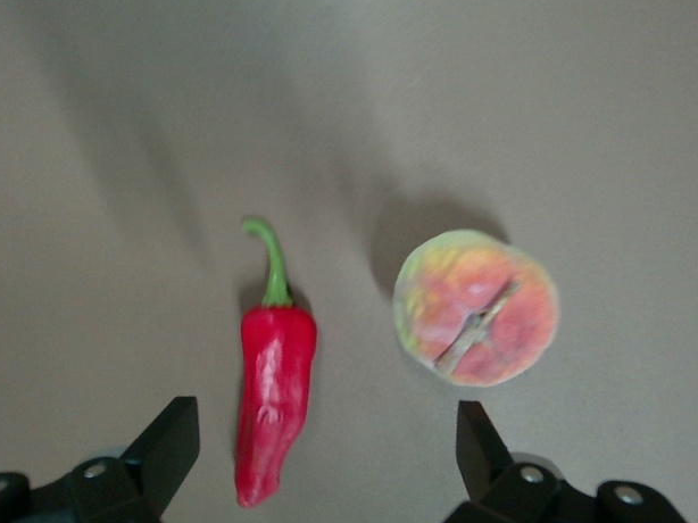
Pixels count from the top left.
Which is the far one, the point at (382, 101) or the point at (421, 509)?
the point at (421, 509)
Which is the far one, the red chili pepper located at (274, 385) or the point at (142, 503)?
the red chili pepper located at (274, 385)
distance the red chili pepper located at (274, 385) and the point at (373, 263)
No need to be exact.
3 inches
Can you tell how far the point at (259, 285) is from the camera? No need to be exact.
10 inches
